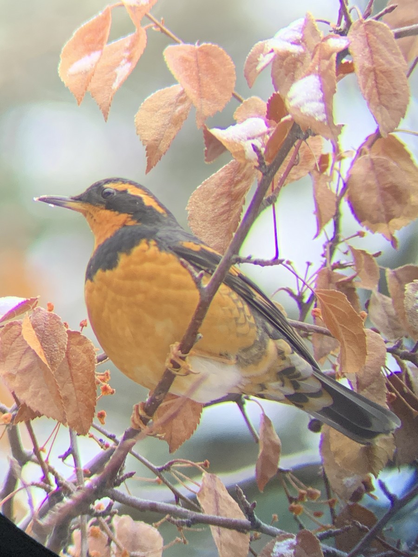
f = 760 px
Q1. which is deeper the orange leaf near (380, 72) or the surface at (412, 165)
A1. the surface at (412, 165)

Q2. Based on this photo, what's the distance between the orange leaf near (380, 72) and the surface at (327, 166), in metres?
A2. 0.087 metres

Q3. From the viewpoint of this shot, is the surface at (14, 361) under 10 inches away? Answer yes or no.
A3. no

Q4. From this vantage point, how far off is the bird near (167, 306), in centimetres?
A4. 40.5 centimetres

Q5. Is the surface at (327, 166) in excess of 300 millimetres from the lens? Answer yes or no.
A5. yes

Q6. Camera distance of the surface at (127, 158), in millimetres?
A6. 430 millimetres

